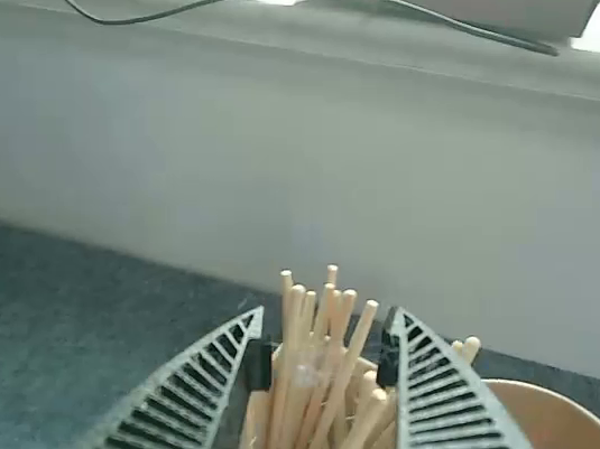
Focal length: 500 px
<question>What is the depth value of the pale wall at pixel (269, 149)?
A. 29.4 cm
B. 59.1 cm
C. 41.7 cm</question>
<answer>C</answer>
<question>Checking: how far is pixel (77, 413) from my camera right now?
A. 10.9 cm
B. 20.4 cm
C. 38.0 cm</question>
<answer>C</answer>
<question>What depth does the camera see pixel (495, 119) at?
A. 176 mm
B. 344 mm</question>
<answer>B</answer>
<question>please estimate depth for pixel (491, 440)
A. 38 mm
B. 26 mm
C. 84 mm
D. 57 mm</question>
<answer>C</answer>
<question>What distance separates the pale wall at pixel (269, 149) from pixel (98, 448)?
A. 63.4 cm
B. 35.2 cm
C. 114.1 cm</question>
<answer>B</answer>
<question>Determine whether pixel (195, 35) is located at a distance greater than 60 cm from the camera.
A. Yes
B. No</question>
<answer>B</answer>
